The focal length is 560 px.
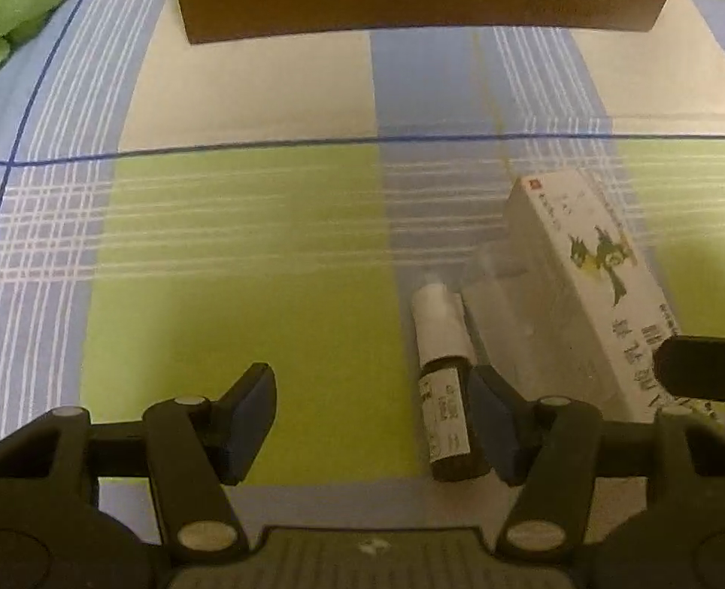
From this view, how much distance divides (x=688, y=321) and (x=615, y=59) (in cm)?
19.9

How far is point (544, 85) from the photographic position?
1.071ft

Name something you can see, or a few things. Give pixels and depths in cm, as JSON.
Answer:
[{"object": "white cap", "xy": [441, 326], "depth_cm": 23.8}]

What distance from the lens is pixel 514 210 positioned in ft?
0.762

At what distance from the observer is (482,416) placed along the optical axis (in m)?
0.127

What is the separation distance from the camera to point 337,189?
287 millimetres

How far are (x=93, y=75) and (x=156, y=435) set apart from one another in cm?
30.9

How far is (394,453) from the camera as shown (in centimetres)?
23.1

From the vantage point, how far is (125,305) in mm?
253

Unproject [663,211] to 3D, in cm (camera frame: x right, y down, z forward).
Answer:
(17.6, -4.6, 29.2)

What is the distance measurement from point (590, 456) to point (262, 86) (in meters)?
0.292

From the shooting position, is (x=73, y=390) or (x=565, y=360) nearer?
(x=565, y=360)

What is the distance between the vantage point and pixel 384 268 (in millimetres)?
270

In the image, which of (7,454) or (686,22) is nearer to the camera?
(7,454)

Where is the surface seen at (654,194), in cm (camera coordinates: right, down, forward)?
(17.3, -5.6, 29.6)

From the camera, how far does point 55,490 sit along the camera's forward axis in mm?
67

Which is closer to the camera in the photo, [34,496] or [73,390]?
[34,496]

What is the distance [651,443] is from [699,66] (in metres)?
0.391
